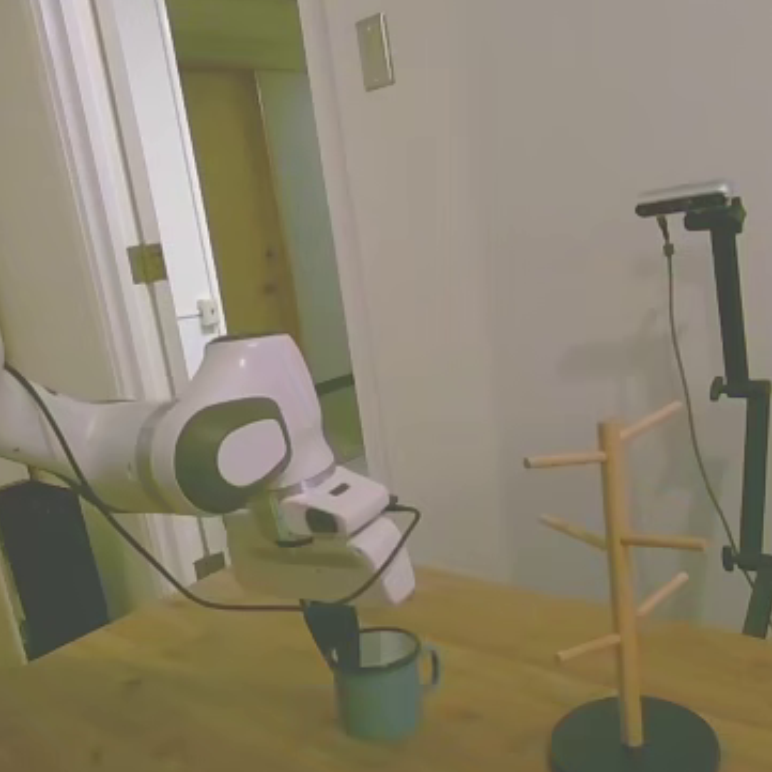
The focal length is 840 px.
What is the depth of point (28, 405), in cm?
63.1
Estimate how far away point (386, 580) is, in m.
0.711
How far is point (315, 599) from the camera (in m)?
0.790
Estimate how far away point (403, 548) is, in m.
0.732
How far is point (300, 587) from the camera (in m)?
0.784
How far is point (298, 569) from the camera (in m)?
0.776
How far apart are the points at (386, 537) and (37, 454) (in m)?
0.284
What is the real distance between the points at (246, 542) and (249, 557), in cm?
1.5
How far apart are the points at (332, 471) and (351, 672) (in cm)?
20.8
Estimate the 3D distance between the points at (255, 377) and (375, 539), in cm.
16.8
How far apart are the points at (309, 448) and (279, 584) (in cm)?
15.8
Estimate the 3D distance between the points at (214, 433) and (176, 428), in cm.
2.9
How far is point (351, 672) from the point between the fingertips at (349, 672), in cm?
1.3
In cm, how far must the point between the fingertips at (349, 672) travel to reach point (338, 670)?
1.4
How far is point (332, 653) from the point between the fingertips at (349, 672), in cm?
3.1
